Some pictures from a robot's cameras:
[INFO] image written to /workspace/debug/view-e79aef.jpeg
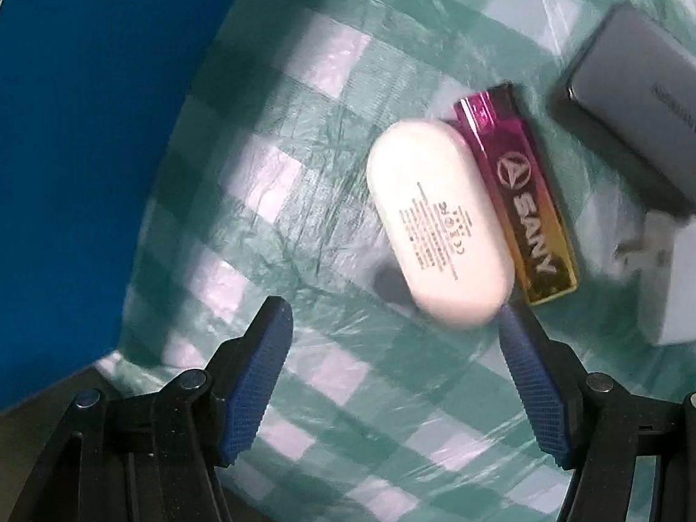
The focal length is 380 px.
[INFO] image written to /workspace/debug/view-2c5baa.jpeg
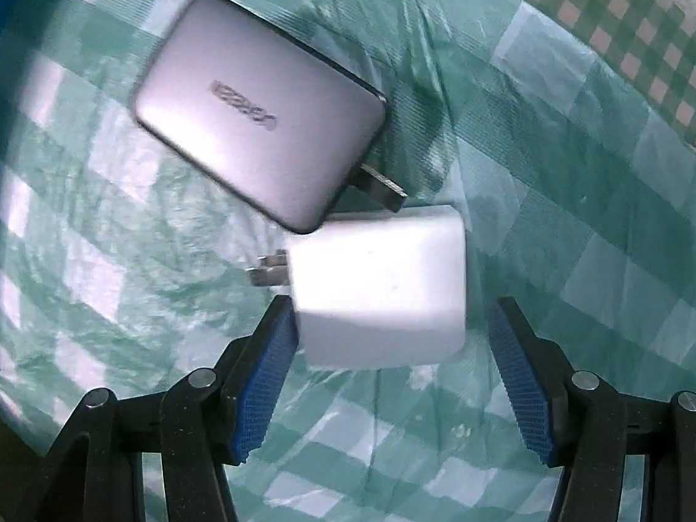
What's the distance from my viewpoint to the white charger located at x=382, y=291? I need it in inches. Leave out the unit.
4.2
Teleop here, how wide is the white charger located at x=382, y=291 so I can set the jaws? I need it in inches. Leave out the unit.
2.0
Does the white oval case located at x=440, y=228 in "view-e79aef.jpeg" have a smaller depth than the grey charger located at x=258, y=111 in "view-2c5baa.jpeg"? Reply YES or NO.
NO
